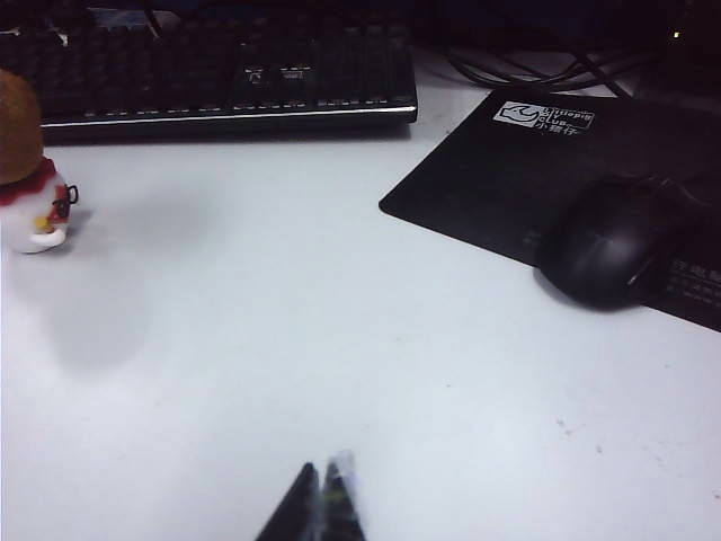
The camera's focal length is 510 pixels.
the mouse width, estimated	60 mm
lens-to-mouse distance	263 mm
